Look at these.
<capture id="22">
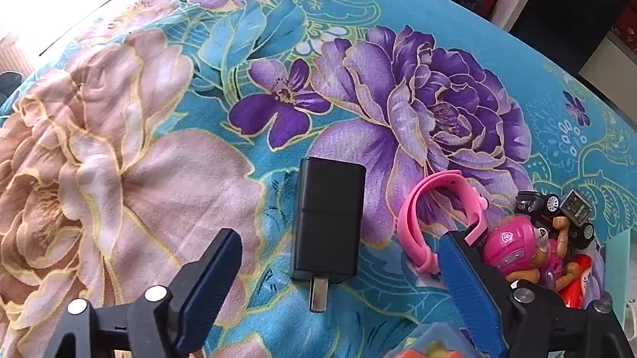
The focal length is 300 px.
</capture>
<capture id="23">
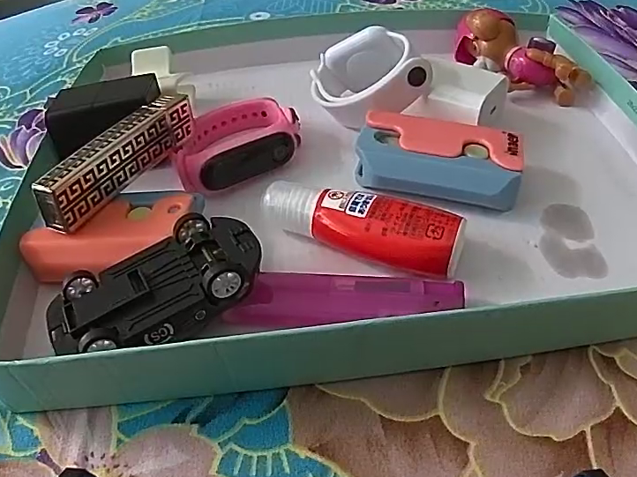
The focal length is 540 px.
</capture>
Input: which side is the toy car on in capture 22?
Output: right
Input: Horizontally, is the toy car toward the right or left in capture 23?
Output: left
